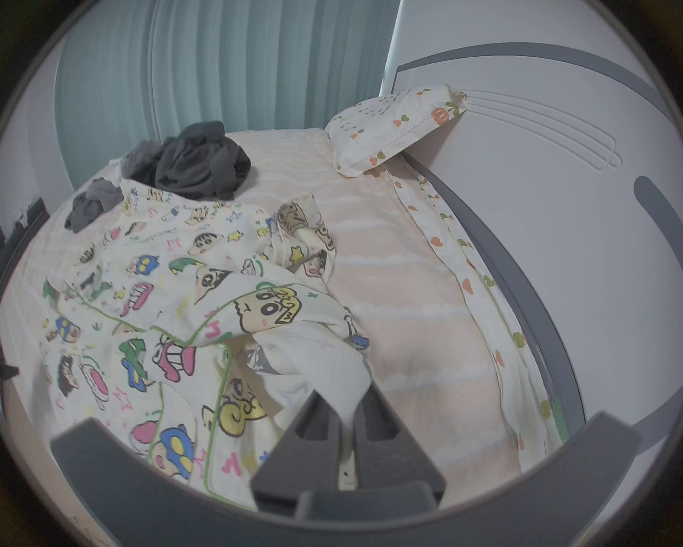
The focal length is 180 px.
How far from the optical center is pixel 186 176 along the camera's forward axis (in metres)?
0.239

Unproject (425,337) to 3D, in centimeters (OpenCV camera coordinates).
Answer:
(9.3, 7.0, 18.5)

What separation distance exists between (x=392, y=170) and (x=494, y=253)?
419mm

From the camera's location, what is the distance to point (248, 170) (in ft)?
1.214

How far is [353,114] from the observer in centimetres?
64.9

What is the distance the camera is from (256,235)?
0.223m

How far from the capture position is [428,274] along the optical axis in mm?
238

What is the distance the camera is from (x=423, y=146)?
0.533m

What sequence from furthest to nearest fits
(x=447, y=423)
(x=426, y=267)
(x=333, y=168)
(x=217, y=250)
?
(x=333, y=168) > (x=426, y=267) > (x=217, y=250) > (x=447, y=423)

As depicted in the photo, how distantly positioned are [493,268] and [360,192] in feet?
1.057

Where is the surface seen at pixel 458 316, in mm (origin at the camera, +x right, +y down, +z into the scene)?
(144, 52, 201)

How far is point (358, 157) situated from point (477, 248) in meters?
0.375

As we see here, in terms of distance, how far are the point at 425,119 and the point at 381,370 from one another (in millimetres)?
570

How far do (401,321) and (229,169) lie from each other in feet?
1.193

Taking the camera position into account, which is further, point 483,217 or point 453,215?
point 453,215

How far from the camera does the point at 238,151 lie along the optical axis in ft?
1.006

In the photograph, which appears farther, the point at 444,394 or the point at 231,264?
the point at 231,264

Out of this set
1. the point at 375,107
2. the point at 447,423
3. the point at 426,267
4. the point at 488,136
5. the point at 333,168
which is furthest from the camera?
the point at 375,107

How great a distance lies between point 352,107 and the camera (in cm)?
69.7

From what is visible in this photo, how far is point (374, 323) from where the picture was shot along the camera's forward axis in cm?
18.9

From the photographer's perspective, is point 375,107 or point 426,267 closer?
point 426,267

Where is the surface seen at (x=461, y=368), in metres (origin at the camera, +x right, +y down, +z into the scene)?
(0.130, 0.101, 0.162)

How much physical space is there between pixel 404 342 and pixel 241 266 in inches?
7.66
